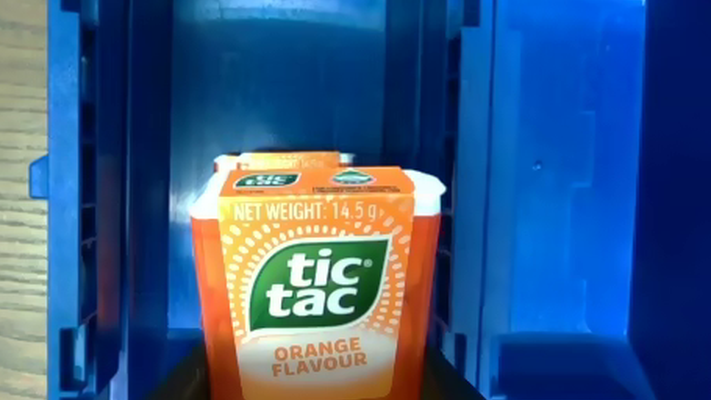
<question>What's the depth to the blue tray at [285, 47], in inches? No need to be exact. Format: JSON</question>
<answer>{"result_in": 7}</answer>
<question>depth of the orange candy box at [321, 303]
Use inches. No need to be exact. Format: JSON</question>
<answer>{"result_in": 3}</answer>
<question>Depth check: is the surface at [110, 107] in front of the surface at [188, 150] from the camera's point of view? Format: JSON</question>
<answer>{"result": true}</answer>
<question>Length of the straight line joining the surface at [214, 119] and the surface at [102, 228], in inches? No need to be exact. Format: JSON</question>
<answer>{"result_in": 3}</answer>
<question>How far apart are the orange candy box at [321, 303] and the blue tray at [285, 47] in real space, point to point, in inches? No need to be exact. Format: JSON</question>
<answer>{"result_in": 5}</answer>
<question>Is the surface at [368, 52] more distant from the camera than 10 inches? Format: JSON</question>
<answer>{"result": false}</answer>
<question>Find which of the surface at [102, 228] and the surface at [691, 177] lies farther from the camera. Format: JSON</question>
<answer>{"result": "surface at [691, 177]"}</answer>
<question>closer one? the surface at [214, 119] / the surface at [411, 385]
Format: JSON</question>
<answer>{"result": "surface at [411, 385]"}</answer>
